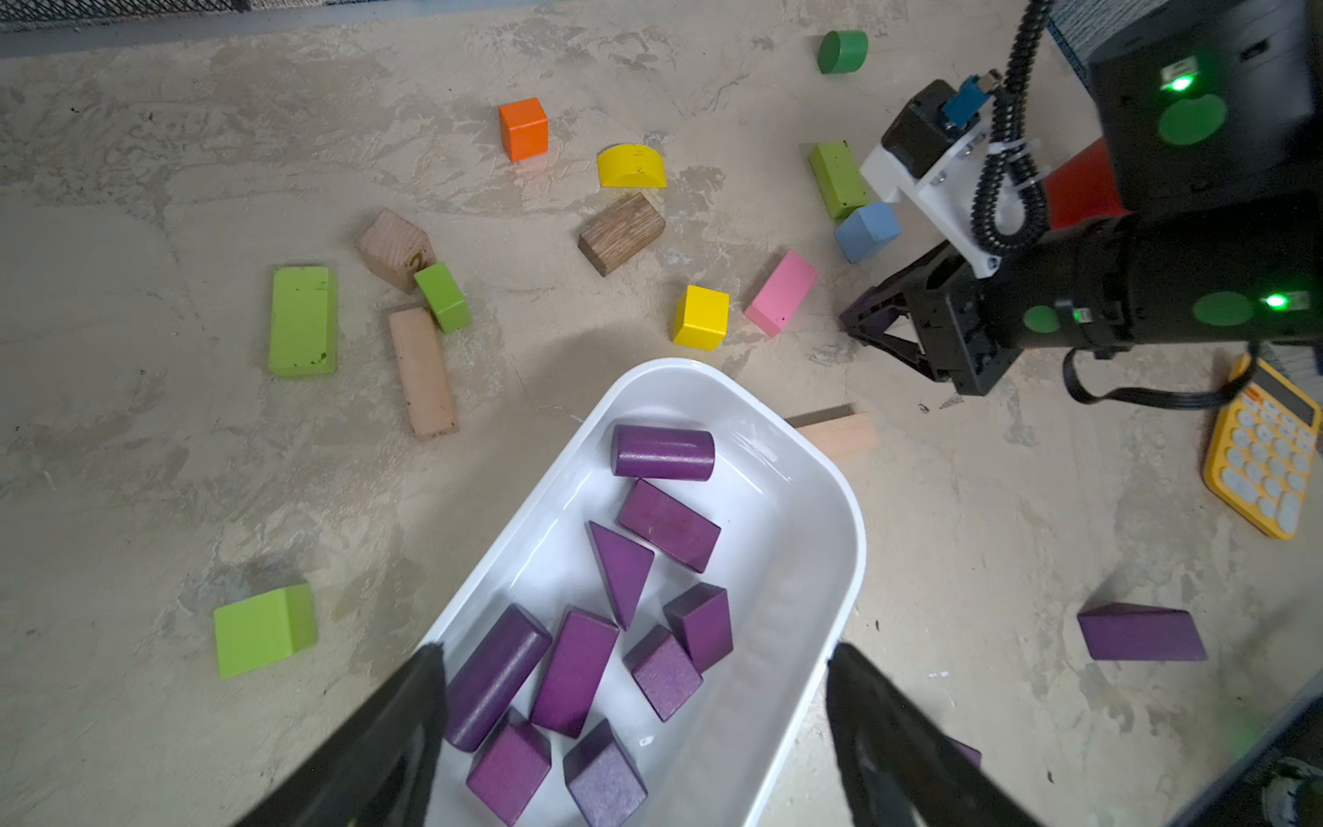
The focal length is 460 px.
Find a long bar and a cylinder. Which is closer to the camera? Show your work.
Long bar: at (494, 676), depth ≈ 22.5 cm
Cylinder: at (662, 450), depth ≈ 27.0 cm
Compare the depths: 22.5 < 27.0
Closer: long bar
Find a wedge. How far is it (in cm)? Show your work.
Position in the image: (621, 570)
Endpoints: (602, 577), (652, 561)
Apparent size = √((652 − 602)² + (577 − 561)²) = 52 px
Real size ≈ 2.8 cm
Distance = focal length × real size / apparent size = 460 × 2.8 / 52 = 24.8 cm
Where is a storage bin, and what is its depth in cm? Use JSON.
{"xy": [823, 501], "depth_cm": 26.3}
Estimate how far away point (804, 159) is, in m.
0.39
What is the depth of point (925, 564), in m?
0.32
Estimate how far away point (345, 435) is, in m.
0.27
